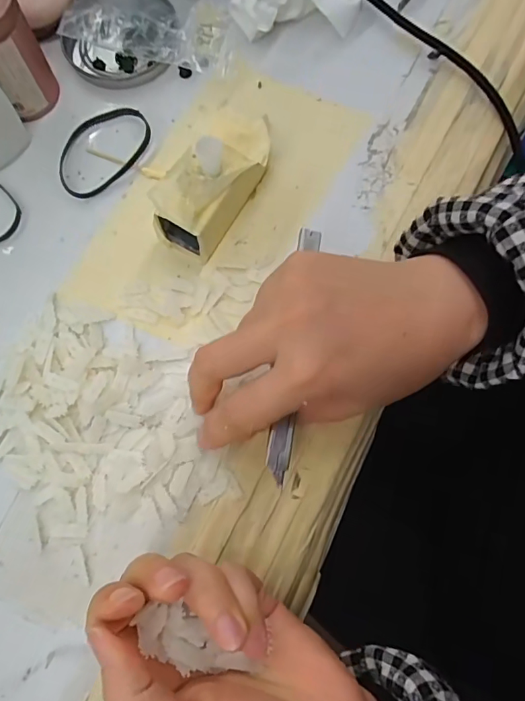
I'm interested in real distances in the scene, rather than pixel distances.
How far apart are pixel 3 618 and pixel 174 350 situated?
16.6cm

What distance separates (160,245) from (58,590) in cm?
20.3

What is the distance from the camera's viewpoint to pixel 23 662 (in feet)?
0.72

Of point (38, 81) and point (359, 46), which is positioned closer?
point (38, 81)

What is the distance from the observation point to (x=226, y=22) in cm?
33.4

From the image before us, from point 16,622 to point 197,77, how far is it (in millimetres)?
342

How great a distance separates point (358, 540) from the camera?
1.496 feet

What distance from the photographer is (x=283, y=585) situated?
0.22m

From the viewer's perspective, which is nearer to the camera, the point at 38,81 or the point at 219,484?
the point at 219,484

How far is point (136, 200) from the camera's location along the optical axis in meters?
0.30

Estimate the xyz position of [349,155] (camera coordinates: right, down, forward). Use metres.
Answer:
(0.055, -0.124, 0.312)

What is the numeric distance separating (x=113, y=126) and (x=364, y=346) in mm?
237

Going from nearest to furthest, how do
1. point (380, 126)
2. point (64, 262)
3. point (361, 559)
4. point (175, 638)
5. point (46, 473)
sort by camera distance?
1. point (175, 638)
2. point (46, 473)
3. point (64, 262)
4. point (380, 126)
5. point (361, 559)

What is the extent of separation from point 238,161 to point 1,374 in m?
0.18

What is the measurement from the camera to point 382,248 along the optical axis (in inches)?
11.47

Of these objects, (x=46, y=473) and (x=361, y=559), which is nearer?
(x=46, y=473)

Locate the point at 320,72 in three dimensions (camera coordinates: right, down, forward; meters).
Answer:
(0.038, -0.185, 0.331)

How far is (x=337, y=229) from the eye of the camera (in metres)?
0.29

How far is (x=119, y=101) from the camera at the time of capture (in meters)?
0.32

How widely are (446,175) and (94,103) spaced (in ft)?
0.77

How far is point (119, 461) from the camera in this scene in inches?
9.64

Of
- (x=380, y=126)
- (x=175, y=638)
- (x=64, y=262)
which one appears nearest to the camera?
(x=175, y=638)

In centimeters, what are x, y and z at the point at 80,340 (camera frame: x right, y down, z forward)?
(-10.4, -0.5, 26.3)
